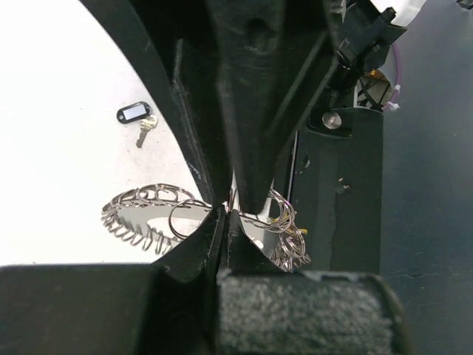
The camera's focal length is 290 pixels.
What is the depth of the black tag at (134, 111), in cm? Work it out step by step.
True span ≈ 4.8 cm
Opposite edges: (116, 117), (149, 108)
Span in the image = √((149 - 116)² + (117 - 108)²) = 34 px
Distance from the camera = focal length · true span / span in the image = 290 · 4.8 / 34 = 40.9 cm
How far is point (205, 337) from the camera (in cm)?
6.8
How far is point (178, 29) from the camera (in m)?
0.085
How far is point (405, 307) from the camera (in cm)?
37.9
